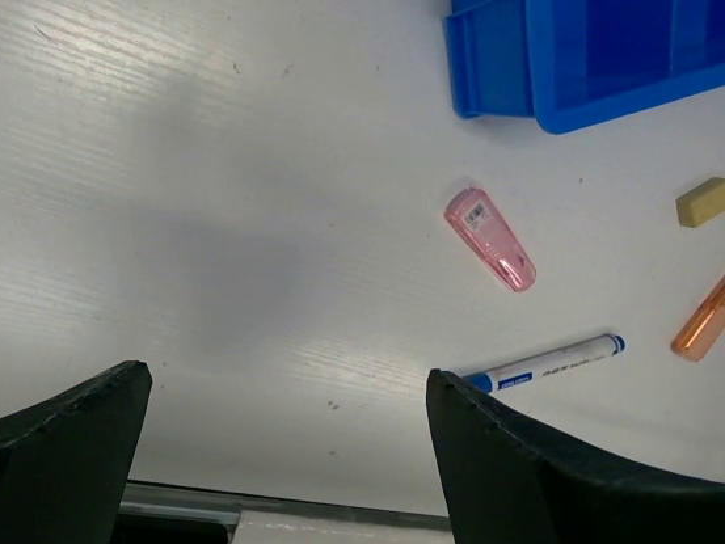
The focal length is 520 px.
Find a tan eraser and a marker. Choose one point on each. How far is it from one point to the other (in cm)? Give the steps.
Tan eraser: at (703, 203), depth: about 35.5 cm
Marker: at (572, 357), depth: about 38.0 cm
Offset across the image: about 13.4 cm
Depth offset = 38.0 - 35.5 = 2.5 cm
Distance = sqrt(offset across the image^2 + depth offset^2) = sqrt(13.4^2 + 2.5^2) = 13.6 cm
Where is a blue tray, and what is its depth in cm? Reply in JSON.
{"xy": [569, 64], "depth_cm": 29.9}
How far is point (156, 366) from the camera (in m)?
0.317
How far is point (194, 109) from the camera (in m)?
0.267
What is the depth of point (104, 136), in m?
0.262
